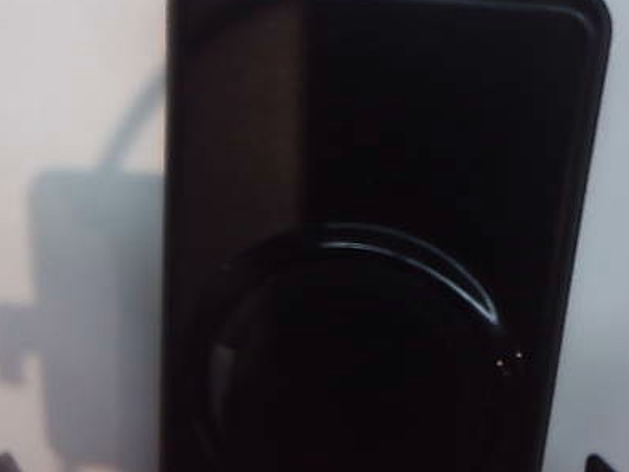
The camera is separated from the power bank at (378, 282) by 12.2 cm.
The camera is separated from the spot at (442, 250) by 12.1 cm.
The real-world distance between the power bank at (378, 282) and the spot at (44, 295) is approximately 7.2 cm.
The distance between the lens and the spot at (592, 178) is 12.6 cm.
